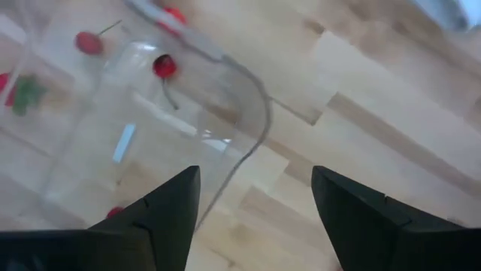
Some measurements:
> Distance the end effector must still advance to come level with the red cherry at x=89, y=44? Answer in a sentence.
The along-axis distance from the fingertips to the red cherry at x=89, y=44 works out to 15.5 cm.
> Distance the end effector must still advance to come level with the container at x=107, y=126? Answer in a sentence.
The along-axis distance from the fingertips to the container at x=107, y=126 works out to 14.6 cm.
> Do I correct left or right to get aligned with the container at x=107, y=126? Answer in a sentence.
Aligning the TCP with the container at x=107, y=126 requires a shift to the left.
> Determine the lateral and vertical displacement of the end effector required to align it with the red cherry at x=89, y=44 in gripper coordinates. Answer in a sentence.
Aligning the claw with the red cherry at x=89, y=44 in gripper coordinates takes 15.7 cm left and 5.5 cm up.
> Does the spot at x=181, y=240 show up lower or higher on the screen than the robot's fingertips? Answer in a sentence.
The spot at x=181, y=240 is lower in the camera image.
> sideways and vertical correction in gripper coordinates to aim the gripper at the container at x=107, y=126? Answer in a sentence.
To center the container at x=107, y=126 on the tool axis, the gripper moves 14.9 cm left and 2.6 cm down.
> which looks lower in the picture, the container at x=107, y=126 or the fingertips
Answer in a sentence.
In the picture, the fingertips appear lower than the container at x=107, y=126.
